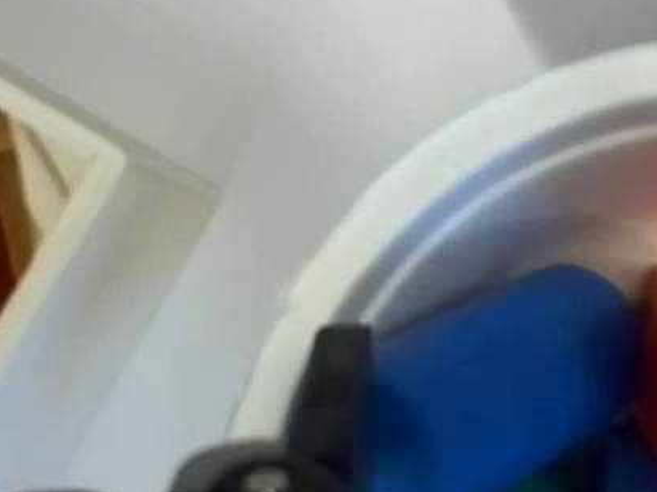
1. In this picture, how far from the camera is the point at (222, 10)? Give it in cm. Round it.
about 24cm
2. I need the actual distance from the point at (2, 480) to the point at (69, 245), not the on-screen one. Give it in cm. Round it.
about 5cm
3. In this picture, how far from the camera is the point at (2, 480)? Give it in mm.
about 204mm
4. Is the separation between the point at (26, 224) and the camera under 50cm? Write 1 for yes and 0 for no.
1
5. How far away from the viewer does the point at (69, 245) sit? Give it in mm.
about 174mm
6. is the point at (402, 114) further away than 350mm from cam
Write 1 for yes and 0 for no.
0
